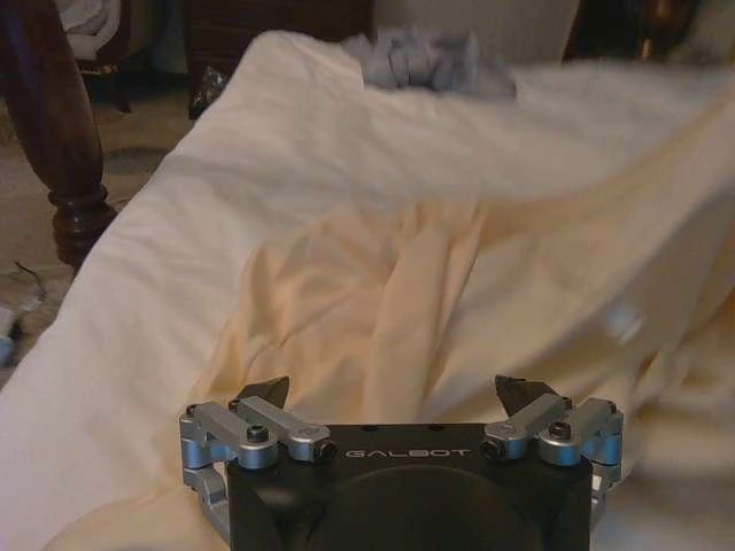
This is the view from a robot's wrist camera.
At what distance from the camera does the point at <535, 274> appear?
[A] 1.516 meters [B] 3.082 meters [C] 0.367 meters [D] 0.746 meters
C

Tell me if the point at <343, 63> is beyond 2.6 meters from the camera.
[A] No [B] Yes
A

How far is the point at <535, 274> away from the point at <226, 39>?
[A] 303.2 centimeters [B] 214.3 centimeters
A

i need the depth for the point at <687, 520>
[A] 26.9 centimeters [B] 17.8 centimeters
A

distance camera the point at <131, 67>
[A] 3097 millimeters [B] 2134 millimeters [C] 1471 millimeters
A

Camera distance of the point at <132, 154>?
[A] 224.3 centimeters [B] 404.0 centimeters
A

